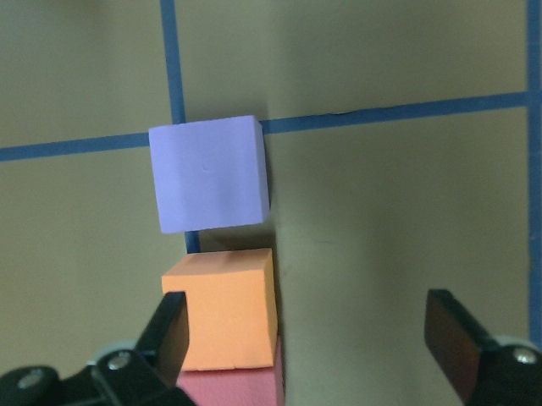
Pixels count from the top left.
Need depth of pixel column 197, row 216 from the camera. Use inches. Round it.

Roughly 10 in.

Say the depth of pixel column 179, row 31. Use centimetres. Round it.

About 29 cm.

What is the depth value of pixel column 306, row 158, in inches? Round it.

Around 11 in.

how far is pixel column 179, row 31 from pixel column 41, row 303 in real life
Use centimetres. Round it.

It comes to 24 cm.

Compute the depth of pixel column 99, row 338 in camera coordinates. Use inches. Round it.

Its depth is about 12 in.

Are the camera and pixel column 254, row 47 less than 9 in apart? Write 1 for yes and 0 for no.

0

